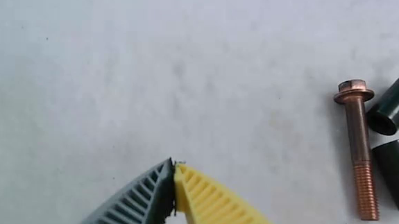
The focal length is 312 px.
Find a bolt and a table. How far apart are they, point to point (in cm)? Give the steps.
Bolt: at (358, 151), depth ≈ 16.6 cm
Table: at (145, 46), depth ≈ 20.5 cm
Offset across the image ≈ 13.5 cm
Depth offset = 20.5 − 16.6 = 3.9 cm
Total distance = √(offset across the image² + depth offset²) = √(13.5² + 3.9²) = 14.1 cm
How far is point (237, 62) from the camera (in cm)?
19.7
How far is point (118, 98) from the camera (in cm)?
19.2
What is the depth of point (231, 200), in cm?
10.3
